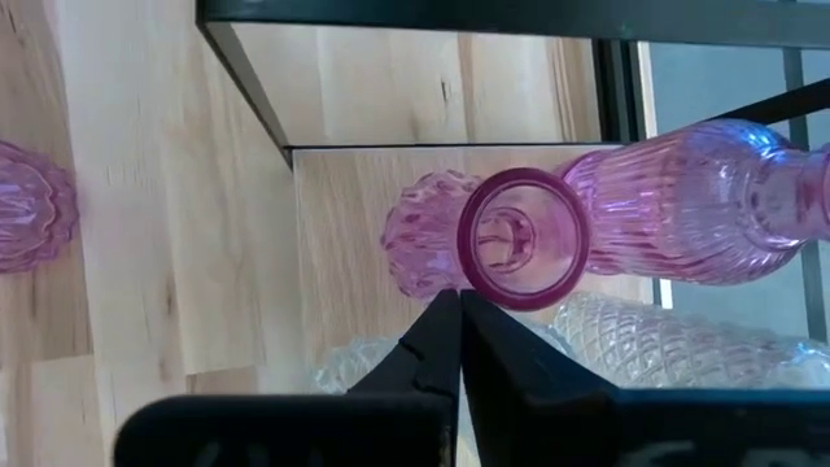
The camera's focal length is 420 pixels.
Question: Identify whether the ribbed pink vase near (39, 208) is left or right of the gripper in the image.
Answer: Left.

